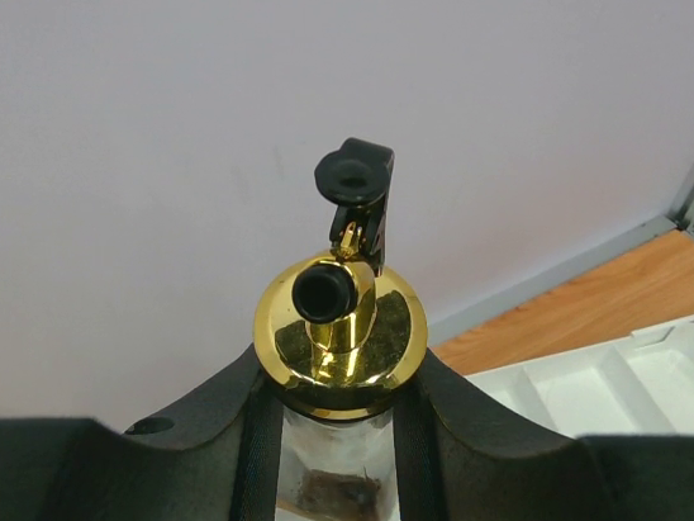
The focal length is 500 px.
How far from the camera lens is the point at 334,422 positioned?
0.097m

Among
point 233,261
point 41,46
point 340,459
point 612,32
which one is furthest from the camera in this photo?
point 612,32

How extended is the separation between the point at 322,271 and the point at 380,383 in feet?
0.080

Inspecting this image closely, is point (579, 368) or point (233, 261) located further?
point (579, 368)

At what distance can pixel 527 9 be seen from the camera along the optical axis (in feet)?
0.963

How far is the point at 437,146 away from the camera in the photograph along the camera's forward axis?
1.077 ft

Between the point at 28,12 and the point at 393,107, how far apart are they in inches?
7.12

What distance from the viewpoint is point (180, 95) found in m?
0.227

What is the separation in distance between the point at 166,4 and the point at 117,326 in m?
0.181

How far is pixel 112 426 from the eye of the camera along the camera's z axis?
1.134 feet

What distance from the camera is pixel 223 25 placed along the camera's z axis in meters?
0.218

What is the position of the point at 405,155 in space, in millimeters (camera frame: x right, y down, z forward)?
(38, -68, 320)

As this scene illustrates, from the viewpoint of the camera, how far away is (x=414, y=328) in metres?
0.100

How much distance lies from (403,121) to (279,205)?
0.091 metres

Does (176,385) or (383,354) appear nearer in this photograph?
(383,354)

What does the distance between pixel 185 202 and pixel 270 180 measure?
48mm

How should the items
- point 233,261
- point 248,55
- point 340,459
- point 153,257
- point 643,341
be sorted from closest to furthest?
point 340,459
point 248,55
point 153,257
point 233,261
point 643,341

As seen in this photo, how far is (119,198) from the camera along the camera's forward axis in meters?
0.244

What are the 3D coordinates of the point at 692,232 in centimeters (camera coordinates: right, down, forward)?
(40.4, -3.3, 57.6)

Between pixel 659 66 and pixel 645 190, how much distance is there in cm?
16.1

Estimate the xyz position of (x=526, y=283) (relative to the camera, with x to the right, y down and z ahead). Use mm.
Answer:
(183, 23, 505)

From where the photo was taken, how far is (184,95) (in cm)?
22.8
